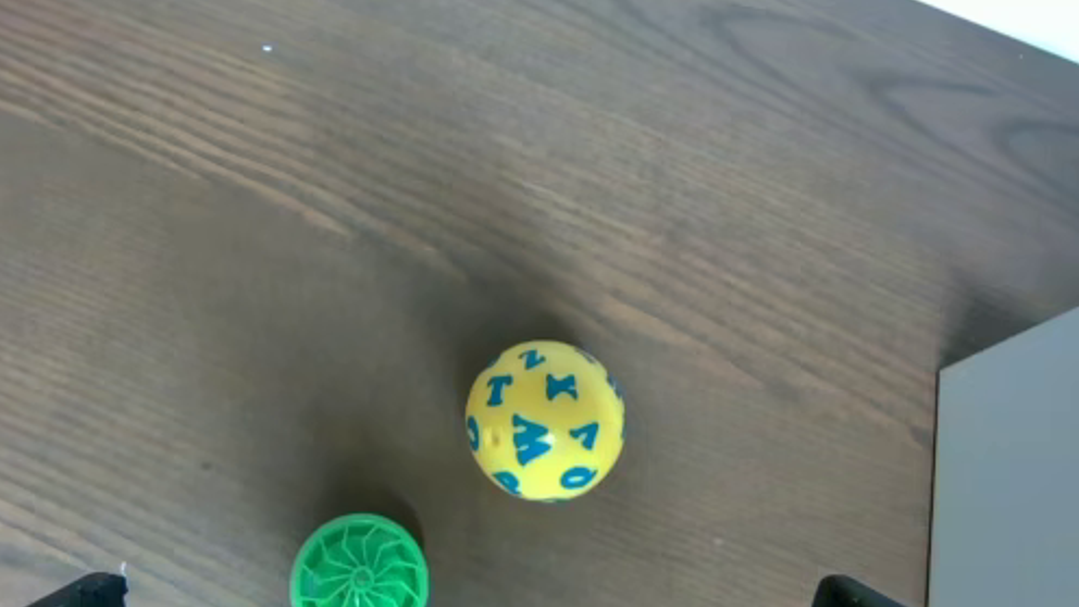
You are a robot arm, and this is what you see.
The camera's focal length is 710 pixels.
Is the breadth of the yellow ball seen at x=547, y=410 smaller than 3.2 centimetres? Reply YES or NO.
NO
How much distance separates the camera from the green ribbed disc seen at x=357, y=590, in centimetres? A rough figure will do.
26
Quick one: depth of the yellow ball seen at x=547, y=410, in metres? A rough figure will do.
0.26
